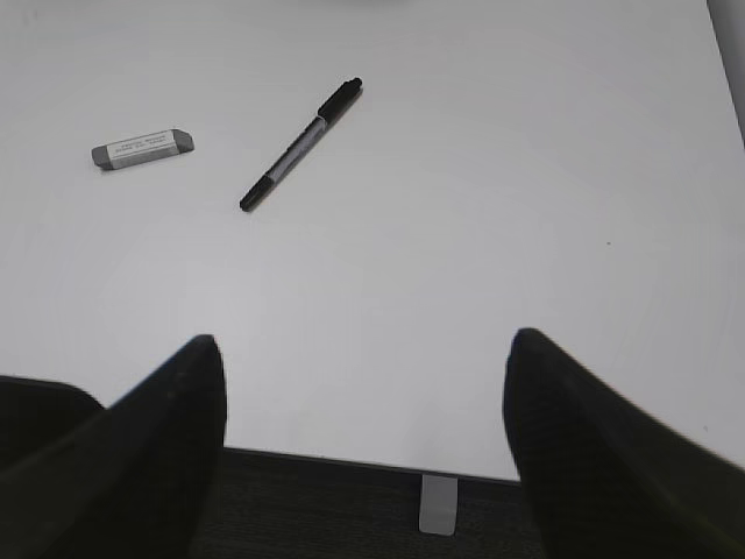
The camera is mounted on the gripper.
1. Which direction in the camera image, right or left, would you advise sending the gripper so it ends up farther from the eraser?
right
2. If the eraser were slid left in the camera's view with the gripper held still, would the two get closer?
no
